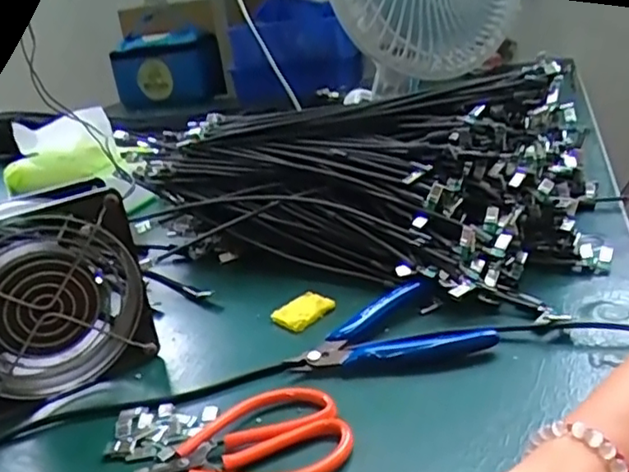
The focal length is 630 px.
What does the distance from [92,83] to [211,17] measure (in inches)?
12.15

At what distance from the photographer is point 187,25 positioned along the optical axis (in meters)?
1.27

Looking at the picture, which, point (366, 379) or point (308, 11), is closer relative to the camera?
point (366, 379)

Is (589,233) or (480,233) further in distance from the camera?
(589,233)

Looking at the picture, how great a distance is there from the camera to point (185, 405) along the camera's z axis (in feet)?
1.20

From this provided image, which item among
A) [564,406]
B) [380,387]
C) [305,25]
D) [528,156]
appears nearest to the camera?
[564,406]

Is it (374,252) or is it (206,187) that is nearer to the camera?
(374,252)

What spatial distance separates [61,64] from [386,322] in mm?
1159

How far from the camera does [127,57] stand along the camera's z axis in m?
1.35

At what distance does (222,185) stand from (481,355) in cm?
27.4

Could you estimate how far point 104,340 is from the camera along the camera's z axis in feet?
1.31

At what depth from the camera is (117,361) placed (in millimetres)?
407

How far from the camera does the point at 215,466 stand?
310mm

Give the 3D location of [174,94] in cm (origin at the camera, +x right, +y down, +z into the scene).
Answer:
(-29.5, -29.8, 133.0)

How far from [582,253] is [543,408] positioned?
167 mm

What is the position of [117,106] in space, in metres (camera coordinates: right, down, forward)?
(-0.439, -0.288, 1.404)

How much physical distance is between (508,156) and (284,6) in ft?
2.72

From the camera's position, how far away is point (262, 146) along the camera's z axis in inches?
20.84

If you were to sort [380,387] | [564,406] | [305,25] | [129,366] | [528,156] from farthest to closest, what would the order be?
1. [305,25]
2. [528,156]
3. [129,366]
4. [380,387]
5. [564,406]

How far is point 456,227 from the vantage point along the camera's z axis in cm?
43.7

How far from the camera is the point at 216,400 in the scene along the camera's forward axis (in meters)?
0.37

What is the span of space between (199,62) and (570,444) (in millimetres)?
1210

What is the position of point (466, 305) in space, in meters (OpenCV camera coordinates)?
(0.101, 0.046, 0.420)
